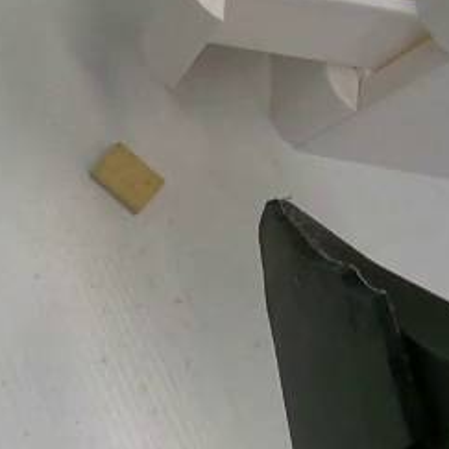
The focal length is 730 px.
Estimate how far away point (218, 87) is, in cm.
40.4
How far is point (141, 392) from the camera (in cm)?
35.8
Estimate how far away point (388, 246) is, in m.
0.40
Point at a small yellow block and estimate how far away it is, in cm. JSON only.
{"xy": [121, 172], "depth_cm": 37.2}
